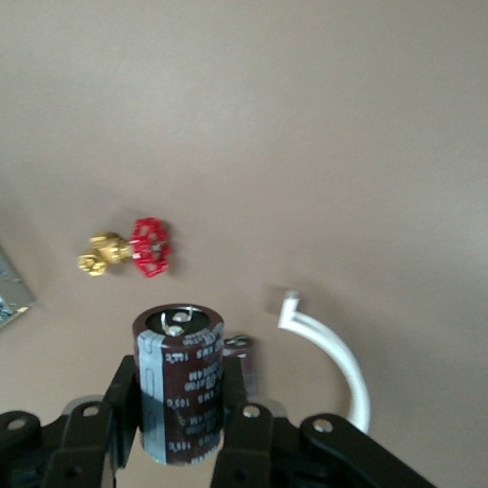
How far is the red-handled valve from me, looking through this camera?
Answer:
Around 33 centimetres.
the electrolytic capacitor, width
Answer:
Around 3 centimetres.
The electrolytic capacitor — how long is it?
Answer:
Around 5 centimetres.
